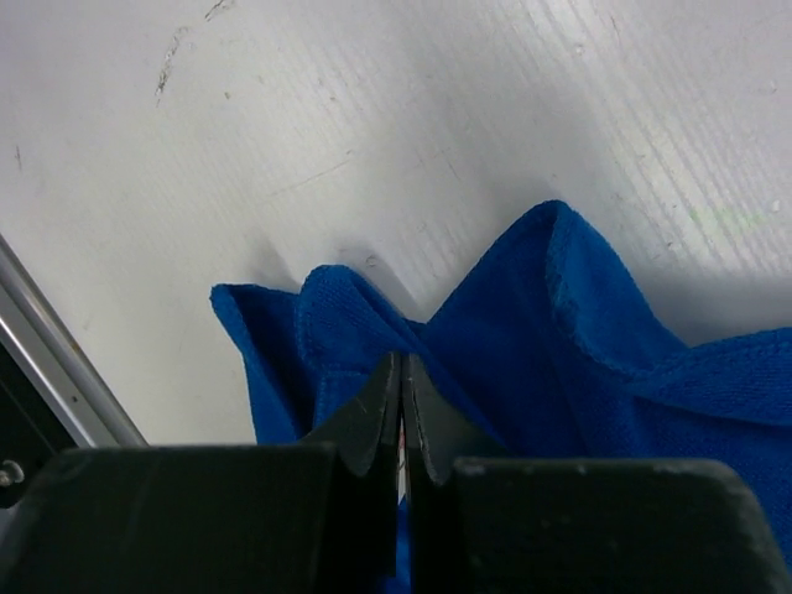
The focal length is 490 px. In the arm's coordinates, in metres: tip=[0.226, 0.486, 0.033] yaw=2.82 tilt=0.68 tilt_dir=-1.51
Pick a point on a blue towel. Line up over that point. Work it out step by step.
Blue towel: at (548, 347)
Going straight down, the gripper lands at: (414, 347)
Offset right in the picture ≈ 0.044 m
Offset up in the picture ≈ 0.005 m
Picture right, in the arm's axes = (cos(yaw), sin(yaw)) = (cos(2.82), sin(2.82)) = (-0.949, 0.316)
Picture up, in the arm's axes = (-sin(yaw), cos(yaw)) = (-0.316, -0.949)
Move = offset right × picture right + offset up × picture up = 0.044 × (-0.949, 0.316) + 0.005 × (-0.316, -0.949) = (-0.043, 0.009) m
New position = tip + move = (0.226, 0.486) + (-0.043, 0.009) = (0.183, 0.495) m
Length of the move = √((-0.043)² + 0.009²) = 0.044 m
Already lined up (within 0.02 m)? 0.044 ≥ 0.02, so no
